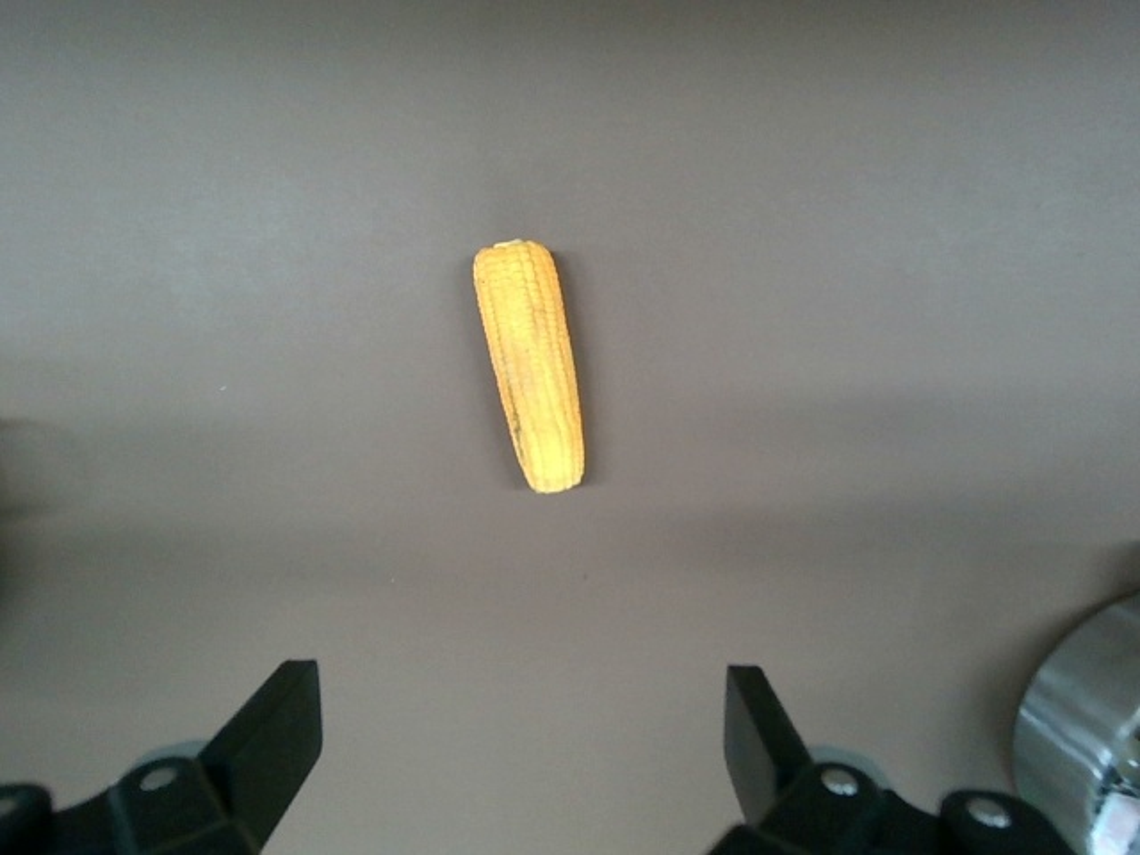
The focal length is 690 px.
The physical width of the corn comes out to 0.046 m.
The estimated depth of the corn from the camera is 0.397 m.
Measured along its longest side, the corn is about 0.153 m.
